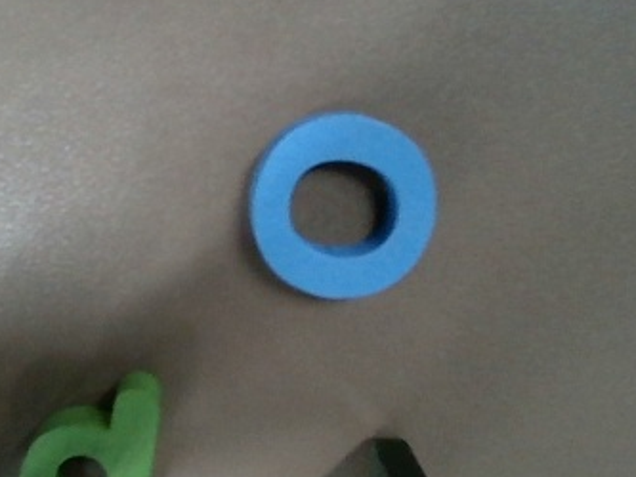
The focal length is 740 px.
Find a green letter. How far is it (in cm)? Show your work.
Position in the image: (119, 439)
Edge pixels: (34, 444), (151, 461)
Size in pixels = sqrt((151 - 34)**2 + (461 - 444)**2) = 118 px
True size ~ 2.2 cm
Distance from the camera = focal length * true size / size in pixels = 740 * 2.2 / 118 = 13.8 cm
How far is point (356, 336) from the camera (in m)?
0.139
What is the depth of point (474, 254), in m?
0.136
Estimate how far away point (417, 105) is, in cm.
13.2
